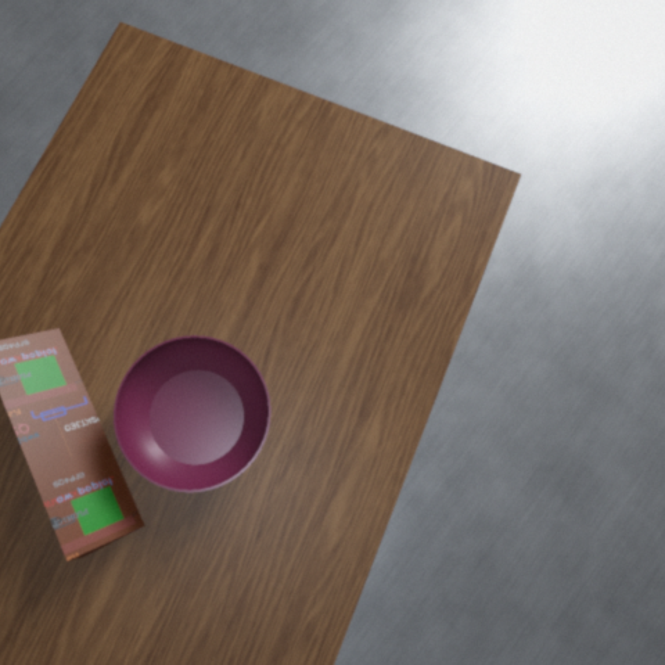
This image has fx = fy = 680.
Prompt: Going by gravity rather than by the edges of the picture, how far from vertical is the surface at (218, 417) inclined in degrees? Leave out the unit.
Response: 90

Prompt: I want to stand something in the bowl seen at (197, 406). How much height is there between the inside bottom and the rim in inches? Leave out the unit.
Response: 1.0

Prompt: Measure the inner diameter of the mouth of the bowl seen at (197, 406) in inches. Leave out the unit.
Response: 4.0

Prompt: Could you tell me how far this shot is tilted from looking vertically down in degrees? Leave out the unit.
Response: 15

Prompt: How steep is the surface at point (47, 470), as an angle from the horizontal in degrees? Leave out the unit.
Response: 37

